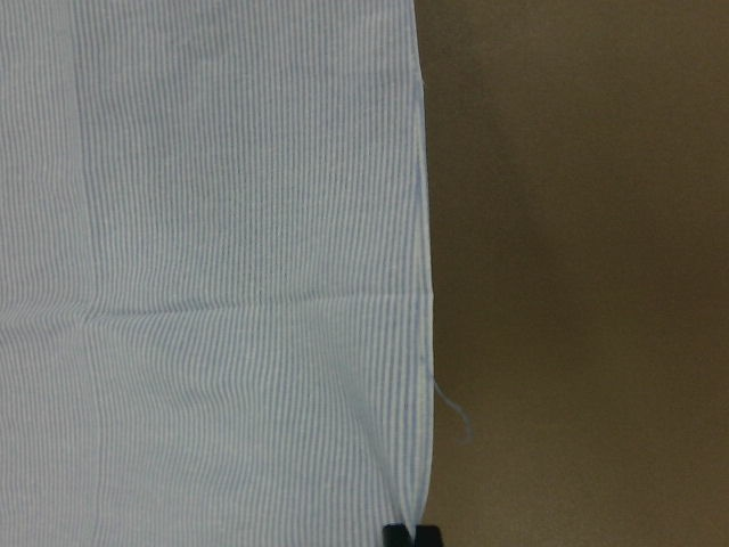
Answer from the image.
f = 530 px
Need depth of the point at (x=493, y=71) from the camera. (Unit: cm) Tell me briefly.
The depth of the point at (x=493, y=71) is 22.3 cm.
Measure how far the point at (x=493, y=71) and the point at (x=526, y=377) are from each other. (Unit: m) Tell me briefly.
The 3D distance between the point at (x=493, y=71) and the point at (x=526, y=377) comes to 0.132 m.
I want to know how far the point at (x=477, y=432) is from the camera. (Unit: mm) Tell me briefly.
From the lens, the point at (x=477, y=432) is about 230 mm away.
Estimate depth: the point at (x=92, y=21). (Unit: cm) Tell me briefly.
In camera coordinates, the point at (x=92, y=21) has a depth of 23.0 cm.
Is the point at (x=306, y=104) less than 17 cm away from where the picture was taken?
No.
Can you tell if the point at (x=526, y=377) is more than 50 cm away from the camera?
No.
